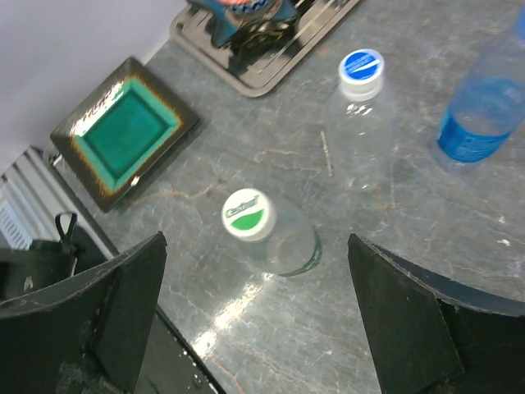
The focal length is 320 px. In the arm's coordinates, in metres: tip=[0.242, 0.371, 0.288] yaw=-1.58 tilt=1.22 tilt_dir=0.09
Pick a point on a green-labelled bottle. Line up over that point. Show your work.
Green-labelled bottle: at (267, 232)
Where the gripper would land: (317, 285)
Gap right in the picture: about -0.009 m
Gap up in the picture: about 0.018 m
Picture right, in the arm's axes = (cos(yaw), sin(yaw)) = (cos(-1.58), sin(-1.58)) = (-0.009, -1.000)
Picture up, in the arm's axes = (-sin(yaw), cos(yaw)) = (1.000, -0.009)
Move = gap right * picture right + gap up * picture up = -0.009 * (-0.009, -1.000) + 0.018 * (1.000, -0.009) = (0.018, 0.009) m
New position = tip + move = (0.242, 0.371) + (0.018, 0.009) = (0.260, 0.380) m
Length of the move = sqrt(0.018^2 + 0.009^2) = 0.02012 m
Lined up before moving (within 0.02 m)? 0.02012 >= 0.02, so no
